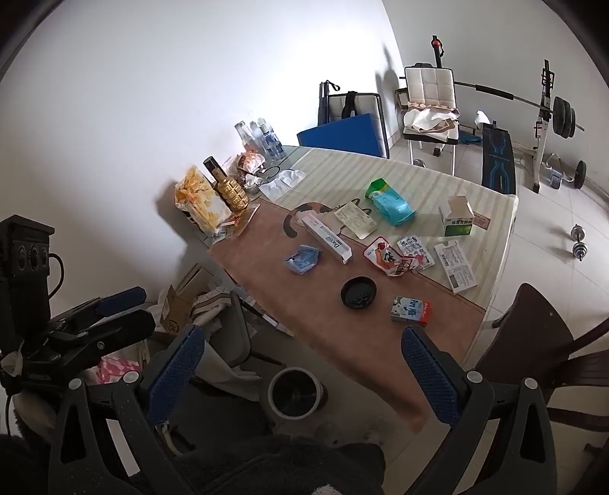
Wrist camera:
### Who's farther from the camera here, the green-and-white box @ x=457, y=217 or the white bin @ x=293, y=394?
The white bin.

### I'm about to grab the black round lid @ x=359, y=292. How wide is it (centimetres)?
9.1 cm.

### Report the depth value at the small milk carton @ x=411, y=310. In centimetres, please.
47.9 cm.

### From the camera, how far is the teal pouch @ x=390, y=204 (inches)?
26.1 in.

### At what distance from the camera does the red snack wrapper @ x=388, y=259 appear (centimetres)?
59.8 cm.

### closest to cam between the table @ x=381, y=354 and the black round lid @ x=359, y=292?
The table.

